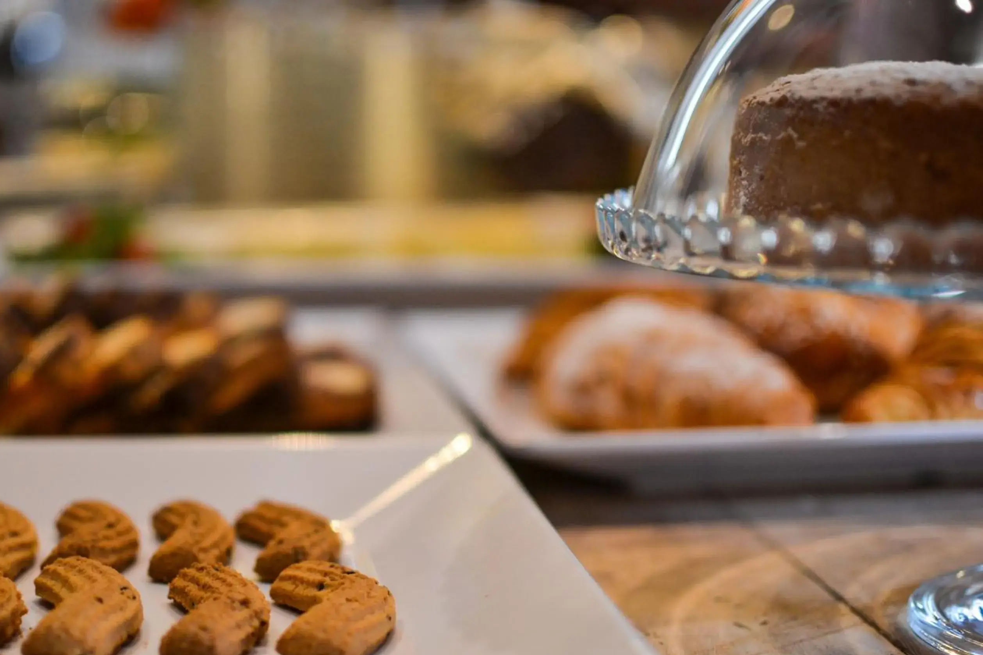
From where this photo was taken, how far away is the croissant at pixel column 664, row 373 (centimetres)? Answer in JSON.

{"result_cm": 74.9}

